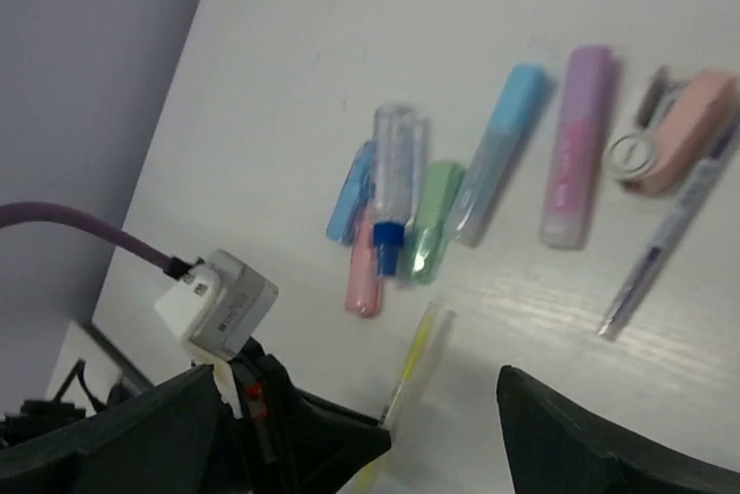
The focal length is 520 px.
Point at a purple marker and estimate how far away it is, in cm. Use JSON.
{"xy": [576, 146], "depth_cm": 30.2}
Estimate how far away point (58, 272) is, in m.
0.71
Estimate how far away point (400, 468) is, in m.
0.35
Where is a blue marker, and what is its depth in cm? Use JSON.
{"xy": [503, 150], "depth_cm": 33.4}
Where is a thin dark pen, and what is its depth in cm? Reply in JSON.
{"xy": [680, 228], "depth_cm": 26.9}
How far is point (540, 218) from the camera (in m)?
0.32
